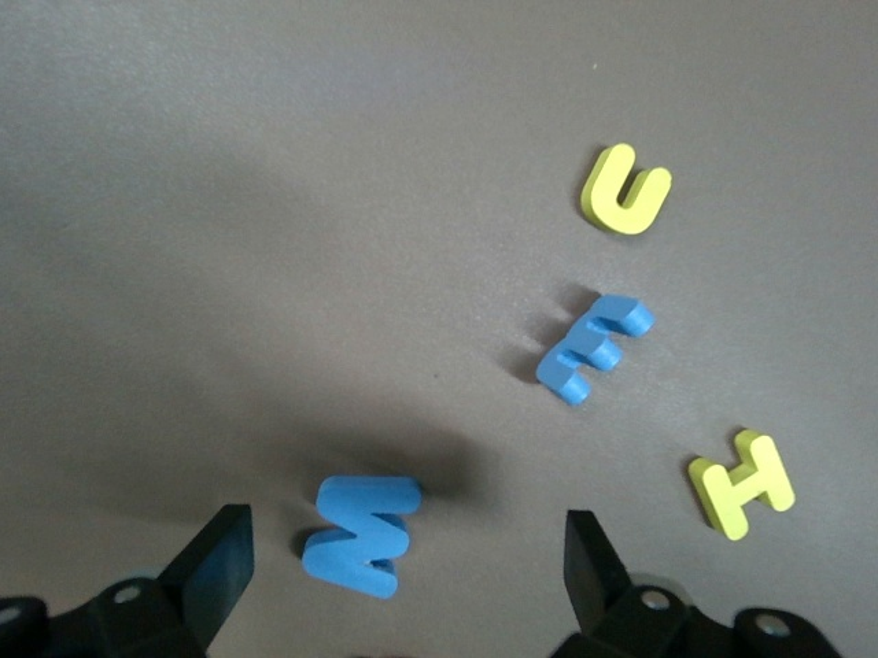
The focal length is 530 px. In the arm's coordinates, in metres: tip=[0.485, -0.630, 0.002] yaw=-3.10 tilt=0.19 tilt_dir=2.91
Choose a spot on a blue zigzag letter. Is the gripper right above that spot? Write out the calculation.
Blue zigzag letter: at (349, 555)
Going straight down, the gripper lands at: (408, 531)
Gap right in the image ~ -0.019 m
Gap up in the image ~ -0.006 m
Image right, in the arm's axes = (cos(yaw), sin(yaw)) = (cos(-3.10), sin(-3.10)) = (-0.999, -0.042)
Image up, in the arm's axes = (-sin(yaw), cos(yaw)) = (0.042, -0.999)
Move = gap right * image right + gap up * image up = -0.019 * (-0.999, -0.042) + (-0.006) * (0.042, -0.999) = (0.019, 0.007) m
New position = tip + move = (0.485, -0.630) + (0.019, 0.007) = (0.504, -0.623) m
Length of the move = sqrt(0.019**2 + 0.007**2) = 0.02025 m
Lined up (within 0.02 m)? 0.02025 >= 0.02, so no
